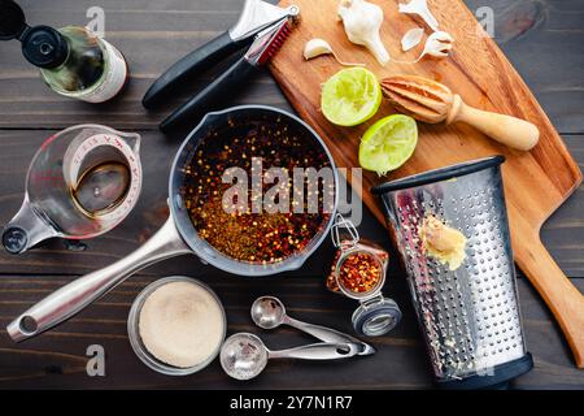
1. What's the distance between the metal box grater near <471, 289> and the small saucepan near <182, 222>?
It comes to 26.9 cm.
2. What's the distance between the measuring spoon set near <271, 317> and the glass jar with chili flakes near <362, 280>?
It comes to 10.1 cm.
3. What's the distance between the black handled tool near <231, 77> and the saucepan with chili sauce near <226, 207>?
It comes to 12.1 cm.
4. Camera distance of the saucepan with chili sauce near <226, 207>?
Maybe 84.2 cm.
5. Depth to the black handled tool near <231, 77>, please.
84.5 cm or so.
